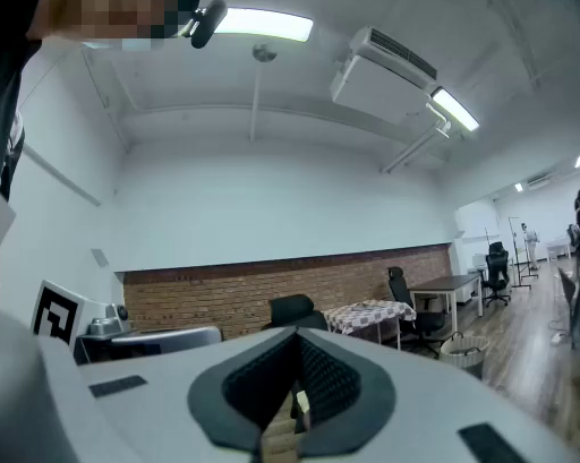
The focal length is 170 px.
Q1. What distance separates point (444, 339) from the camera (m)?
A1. 1.537 m

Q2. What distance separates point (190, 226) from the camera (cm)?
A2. 165.1 cm

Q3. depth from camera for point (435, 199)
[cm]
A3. 288.5 cm

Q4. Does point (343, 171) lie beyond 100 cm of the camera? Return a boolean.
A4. true

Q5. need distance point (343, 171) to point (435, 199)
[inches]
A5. 91.3 in

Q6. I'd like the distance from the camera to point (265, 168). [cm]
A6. 204.7 cm

